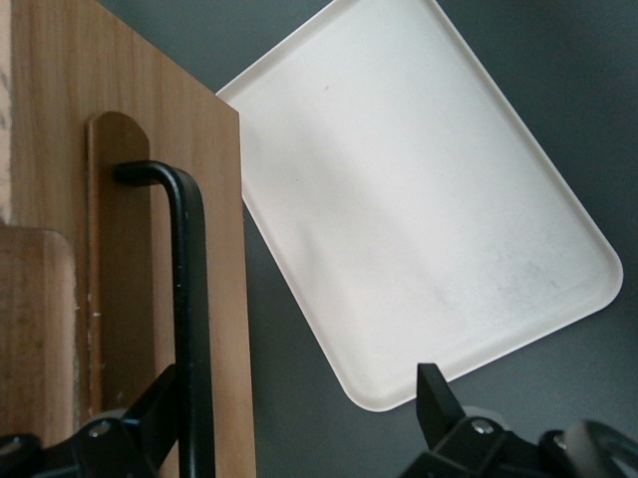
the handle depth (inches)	5.1
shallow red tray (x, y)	no shallow red tray in view
